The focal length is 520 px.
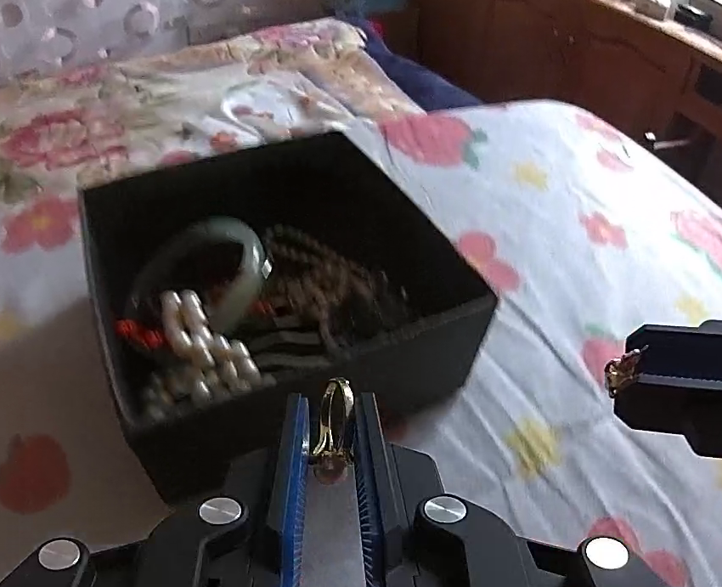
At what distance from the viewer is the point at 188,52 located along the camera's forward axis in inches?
46.09

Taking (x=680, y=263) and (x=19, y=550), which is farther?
(x=680, y=263)

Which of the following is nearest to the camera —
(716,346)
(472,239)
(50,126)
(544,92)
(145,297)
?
(716,346)

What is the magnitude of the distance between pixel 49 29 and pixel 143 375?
6.345 feet

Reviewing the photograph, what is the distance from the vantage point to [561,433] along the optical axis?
0.201 meters

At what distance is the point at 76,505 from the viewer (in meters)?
0.159

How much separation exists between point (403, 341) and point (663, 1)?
1524 millimetres

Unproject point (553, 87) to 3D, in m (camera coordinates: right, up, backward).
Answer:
(0.588, 0.616, -1.417)

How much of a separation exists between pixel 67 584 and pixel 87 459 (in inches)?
5.25

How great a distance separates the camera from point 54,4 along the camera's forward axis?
142.9 cm

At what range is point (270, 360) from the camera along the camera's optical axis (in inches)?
7.69

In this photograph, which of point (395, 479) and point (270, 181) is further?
point (270, 181)

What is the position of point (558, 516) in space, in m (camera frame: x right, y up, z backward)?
(0.076, -0.084, -0.176)

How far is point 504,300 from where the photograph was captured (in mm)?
255

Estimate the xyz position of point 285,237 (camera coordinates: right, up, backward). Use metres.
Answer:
(-0.038, 0.029, -0.265)

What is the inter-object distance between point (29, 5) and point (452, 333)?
6.514 ft

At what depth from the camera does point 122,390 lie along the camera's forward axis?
0.143 m

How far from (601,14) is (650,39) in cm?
16.4

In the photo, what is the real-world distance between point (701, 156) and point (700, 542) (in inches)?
51.57

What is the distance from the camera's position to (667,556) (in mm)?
161

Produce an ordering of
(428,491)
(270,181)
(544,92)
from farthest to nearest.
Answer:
(544,92) → (270,181) → (428,491)

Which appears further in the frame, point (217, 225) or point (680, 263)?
point (680, 263)

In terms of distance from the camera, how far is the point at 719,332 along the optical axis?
12.4 centimetres
